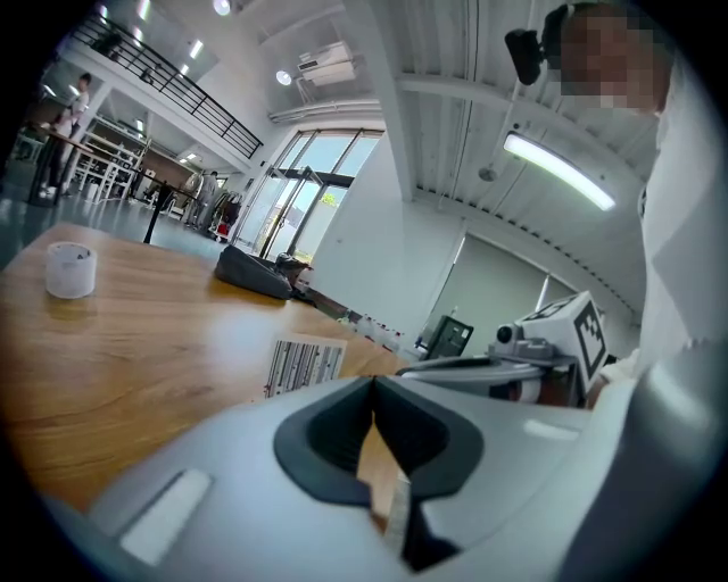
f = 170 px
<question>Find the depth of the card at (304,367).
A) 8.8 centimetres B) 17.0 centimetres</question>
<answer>B</answer>
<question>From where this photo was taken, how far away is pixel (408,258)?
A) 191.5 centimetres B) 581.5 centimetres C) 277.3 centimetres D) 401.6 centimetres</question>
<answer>C</answer>
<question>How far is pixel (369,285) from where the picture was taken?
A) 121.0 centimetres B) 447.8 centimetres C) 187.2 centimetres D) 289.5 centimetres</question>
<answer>D</answer>
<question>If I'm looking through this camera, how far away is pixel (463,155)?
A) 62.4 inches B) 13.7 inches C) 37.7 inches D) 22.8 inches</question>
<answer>A</answer>
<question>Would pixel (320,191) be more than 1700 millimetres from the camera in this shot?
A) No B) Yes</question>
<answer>B</answer>
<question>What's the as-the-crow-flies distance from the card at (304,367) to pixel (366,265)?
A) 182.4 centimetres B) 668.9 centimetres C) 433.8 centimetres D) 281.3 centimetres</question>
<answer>D</answer>
